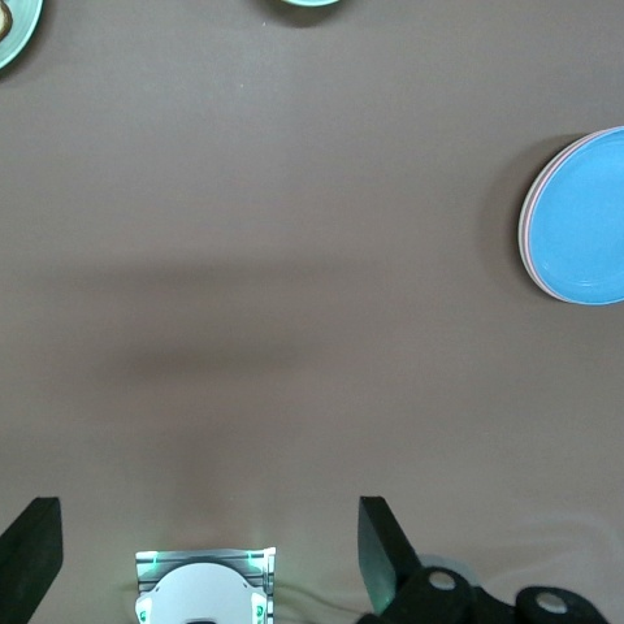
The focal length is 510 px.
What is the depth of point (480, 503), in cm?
71.1
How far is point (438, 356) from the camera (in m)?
0.630
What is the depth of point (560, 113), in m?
0.544
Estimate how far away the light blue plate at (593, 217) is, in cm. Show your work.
True span ≈ 18.9 cm
Edge pixels: (591, 141), (591, 303)
Span in pixels = 303 − 141 = 162 px
Distance from the camera = focal length × true span ÷ span in pixels = 510 × 18.9 ÷ 162 = 59.5 cm
